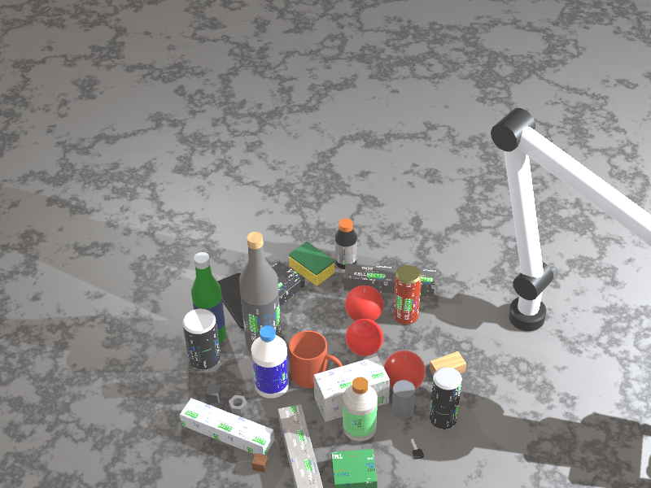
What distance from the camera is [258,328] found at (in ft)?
7.100

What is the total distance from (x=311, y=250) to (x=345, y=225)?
0.361 feet

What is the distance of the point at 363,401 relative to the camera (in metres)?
1.993

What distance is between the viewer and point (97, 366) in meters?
2.203

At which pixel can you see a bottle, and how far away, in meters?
[259, 292], 2.088 meters

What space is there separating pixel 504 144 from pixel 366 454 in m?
0.631

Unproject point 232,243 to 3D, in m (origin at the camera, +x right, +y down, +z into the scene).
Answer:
(-0.212, -0.001, 2.450)

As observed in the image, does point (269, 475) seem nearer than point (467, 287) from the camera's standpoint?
Yes

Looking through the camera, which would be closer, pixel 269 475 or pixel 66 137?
pixel 269 475

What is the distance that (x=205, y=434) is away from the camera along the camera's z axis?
2.077 metres

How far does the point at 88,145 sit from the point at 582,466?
1.441m

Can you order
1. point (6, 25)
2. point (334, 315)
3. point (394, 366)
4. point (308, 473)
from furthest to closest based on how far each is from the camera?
point (6, 25)
point (334, 315)
point (394, 366)
point (308, 473)

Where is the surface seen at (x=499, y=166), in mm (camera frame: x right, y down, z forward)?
(424, -190, 2626)

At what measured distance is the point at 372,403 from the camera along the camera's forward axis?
6.567 ft

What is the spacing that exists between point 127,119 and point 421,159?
30.22 inches

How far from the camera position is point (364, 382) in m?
1.989

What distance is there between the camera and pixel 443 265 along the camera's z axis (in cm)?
239.1

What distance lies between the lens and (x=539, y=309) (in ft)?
7.374

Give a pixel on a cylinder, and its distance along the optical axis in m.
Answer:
(403, 399), 2.054 m
